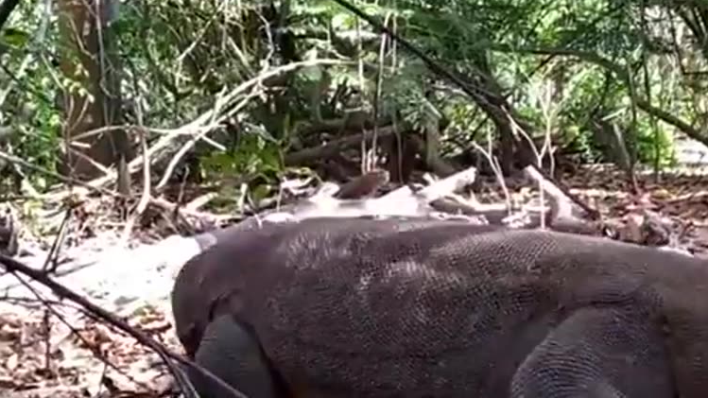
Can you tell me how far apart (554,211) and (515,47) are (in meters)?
3.80

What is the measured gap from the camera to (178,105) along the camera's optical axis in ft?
31.9

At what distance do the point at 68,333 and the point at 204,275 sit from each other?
1.80 m

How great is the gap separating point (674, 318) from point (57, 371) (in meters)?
2.85

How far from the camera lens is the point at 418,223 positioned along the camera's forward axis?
13.0 feet

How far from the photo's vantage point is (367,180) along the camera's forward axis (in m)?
7.61

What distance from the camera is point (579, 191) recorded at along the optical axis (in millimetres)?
9448

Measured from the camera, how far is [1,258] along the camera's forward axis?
2.00 meters

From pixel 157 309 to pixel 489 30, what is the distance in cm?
487

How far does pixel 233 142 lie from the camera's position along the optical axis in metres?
9.32

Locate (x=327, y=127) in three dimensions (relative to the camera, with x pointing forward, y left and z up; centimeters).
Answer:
(981, 19, 51)

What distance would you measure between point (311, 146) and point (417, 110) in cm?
108

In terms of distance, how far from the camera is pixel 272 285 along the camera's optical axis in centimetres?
399

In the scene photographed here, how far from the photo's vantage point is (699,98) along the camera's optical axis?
13.6 m

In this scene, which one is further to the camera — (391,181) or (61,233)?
(391,181)

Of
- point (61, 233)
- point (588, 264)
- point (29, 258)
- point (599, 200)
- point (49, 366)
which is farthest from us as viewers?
point (599, 200)

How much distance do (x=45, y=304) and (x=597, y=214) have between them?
4.64 m

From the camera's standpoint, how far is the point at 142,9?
9404 mm

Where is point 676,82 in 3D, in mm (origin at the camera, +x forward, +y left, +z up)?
(13685, -3244, 1174)

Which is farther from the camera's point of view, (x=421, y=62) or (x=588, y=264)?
(x=421, y=62)

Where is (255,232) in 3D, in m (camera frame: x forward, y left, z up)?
(4.27, 0.30, -0.10)

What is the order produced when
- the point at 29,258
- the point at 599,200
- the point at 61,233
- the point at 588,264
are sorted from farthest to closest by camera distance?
the point at 599,200 > the point at 29,258 > the point at 588,264 > the point at 61,233
